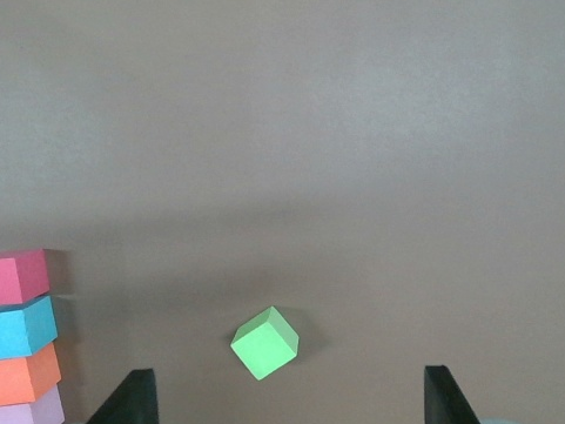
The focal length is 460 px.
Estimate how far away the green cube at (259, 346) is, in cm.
58.5
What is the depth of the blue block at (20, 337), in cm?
58.4
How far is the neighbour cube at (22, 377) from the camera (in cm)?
61.0
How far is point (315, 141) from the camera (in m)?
0.59
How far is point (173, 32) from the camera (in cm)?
57.9
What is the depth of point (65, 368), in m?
0.64
